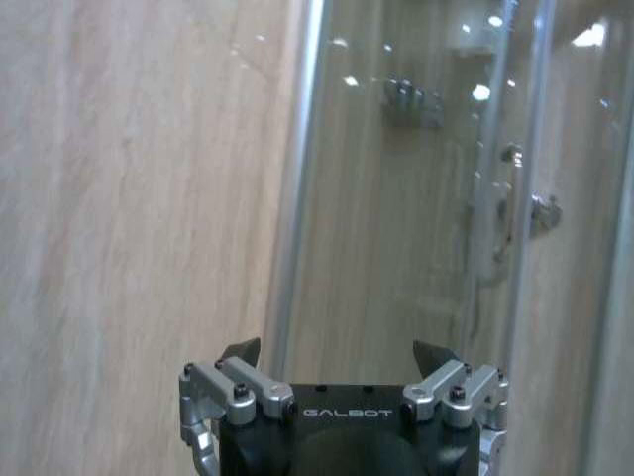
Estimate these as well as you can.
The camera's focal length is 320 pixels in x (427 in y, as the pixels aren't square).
Compute the depth of point (x=187, y=298) in camera coordinates. Roughly is fine. Tell me briefly. Answer: 49 centimeters.
How far does the camera sit from point (x=67, y=309)? Roughly is fine. Tell me briefly. Answer: Its depth is about 34 centimeters.
From where this photo was taken, how far away is point (x=91, y=293)? Roughly is fine. Tell me briefly. Answer: The camera is 36 centimeters from point (x=91, y=293).
Point (x=366, y=283) or point (x=326, y=414): which one is nearer the camera? Tell me briefly. Answer: Point (x=326, y=414) is the nearer one.
